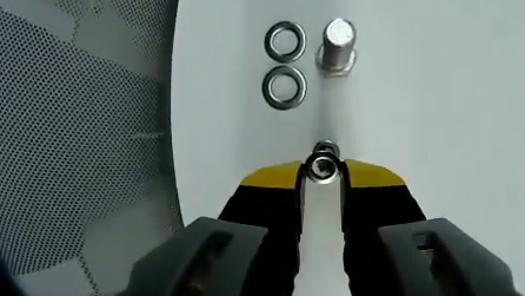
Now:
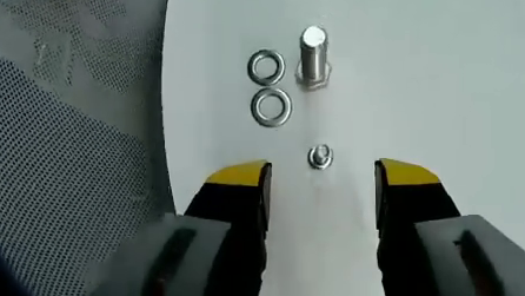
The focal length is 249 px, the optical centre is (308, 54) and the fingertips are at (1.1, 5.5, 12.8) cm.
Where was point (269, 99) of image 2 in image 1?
[284, 79]
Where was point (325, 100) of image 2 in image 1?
[344, 91]
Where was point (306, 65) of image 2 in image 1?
[328, 56]
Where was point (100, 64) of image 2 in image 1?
[110, 16]
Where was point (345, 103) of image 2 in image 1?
[364, 95]
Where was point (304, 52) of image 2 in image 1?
[327, 46]
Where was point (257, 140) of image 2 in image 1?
[265, 122]
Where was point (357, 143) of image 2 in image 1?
[371, 140]
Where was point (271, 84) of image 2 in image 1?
[288, 61]
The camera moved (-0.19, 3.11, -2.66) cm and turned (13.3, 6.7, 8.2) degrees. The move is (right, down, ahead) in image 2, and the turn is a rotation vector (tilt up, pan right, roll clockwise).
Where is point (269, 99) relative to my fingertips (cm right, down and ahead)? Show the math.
Same point in image 1: (284, 79)
Lens distortion: small
With the camera's turn undone = (284, 79) rotated by (-13.3, -6.7, -8.2) degrees = (260, 146)
Parallax in y = 146 - 99 = 47 px
Pixels from centre = 146 - 54 = 92 px
Depth = (focal length × move down - pixels from centre × move ahead) / parallax = (249 × 3.11 - 92 × (-2.66)) / 47 = (774.39 - (-244.72)) / 47 = 1019.11 / 47 = 21.7 cm
Right of the camera = (x - centre x) × depth / focal length = (269 - 308) × 21.7 / 249 = -3.4 cm
Down from the camera = (y - centre y) × depth / focal length = (99 - 54) × 21.7 / 249 = 3.9 cm
From the fingertips = (right, down, depth) - fingertips = (-3.4, 3.9, 21.7) - (1.1, 5.5, 12.8) = (-4.5, -1.6, 8.9) cm
Would the fingertips close on that exact spot? no
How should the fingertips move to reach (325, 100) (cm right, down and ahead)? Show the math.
Same point in image 1: (344, 91)
Lens distortion: small
With the camera's turn undone = (344, 91) rotated by (-13.3, -6.7, -8.2) degrees = (325, 149)
Parallax in y = 149 - 100 = 49 px
Pixels from centre = 149 - 54 = 95 px
Depth = (focal length × move down - pixels from centre × move ahead) / parallax = (249 × 3.11 - 95 × (-2.66)) / 49 = (774.39 - (-252.7)) / 49 = 1027.09 / 49 = 21.0 cm
Right of the camera = (x - centre x) × depth / focal length = (325 - 308) × 21.0 / 249 = 1.4 cm
Down from the camera = (y - centre y) × depth / focal length = (100 - 54) × 21.0 / 249 = 3.9 cm
From the fingertips = (right, down, depth) - fingertips = (1.4, 3.9, 21.0) - (1.1, 5.5, 12.8) = (0.3, -1.6, 8.2) cm
Would the fingertips close on that exact spot? no
